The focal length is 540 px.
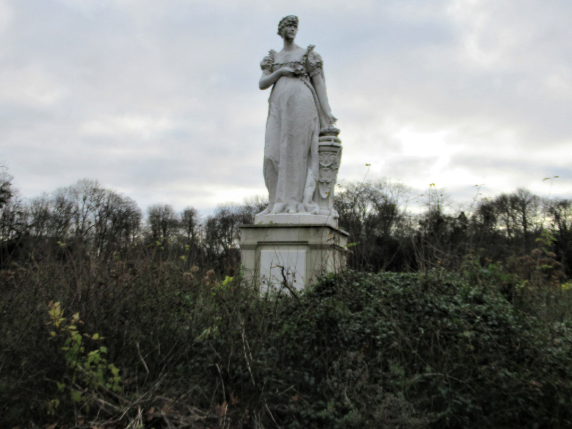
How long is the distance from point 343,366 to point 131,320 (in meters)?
1.61

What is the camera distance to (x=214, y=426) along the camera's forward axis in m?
3.18

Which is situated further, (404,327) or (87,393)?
(404,327)

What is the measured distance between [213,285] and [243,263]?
152 cm

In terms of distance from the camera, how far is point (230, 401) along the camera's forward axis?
3.41 m

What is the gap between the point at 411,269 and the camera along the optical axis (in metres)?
5.62

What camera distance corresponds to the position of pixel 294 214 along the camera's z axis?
706cm

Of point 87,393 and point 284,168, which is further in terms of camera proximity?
point 284,168

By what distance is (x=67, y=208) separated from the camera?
31084 millimetres

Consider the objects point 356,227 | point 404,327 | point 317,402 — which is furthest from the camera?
point 356,227

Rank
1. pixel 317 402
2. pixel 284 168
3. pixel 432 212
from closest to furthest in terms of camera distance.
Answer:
pixel 317 402 → pixel 432 212 → pixel 284 168

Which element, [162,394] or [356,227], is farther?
[356,227]

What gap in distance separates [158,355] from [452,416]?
1945 mm

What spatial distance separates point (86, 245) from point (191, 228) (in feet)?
9.16

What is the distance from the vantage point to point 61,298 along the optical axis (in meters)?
4.09

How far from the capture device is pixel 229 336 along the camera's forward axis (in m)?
3.85

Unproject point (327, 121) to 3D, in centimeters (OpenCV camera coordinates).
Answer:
(61, -135, 788)

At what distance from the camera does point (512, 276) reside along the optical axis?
5.00 metres

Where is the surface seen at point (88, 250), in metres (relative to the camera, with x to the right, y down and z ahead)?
(-1.91, 0.35, 5.23)

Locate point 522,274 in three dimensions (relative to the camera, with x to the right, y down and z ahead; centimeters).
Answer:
(282, 71, 644)

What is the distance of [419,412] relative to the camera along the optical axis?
10.3ft

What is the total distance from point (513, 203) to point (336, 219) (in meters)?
27.0

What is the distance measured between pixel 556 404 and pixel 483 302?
125 cm
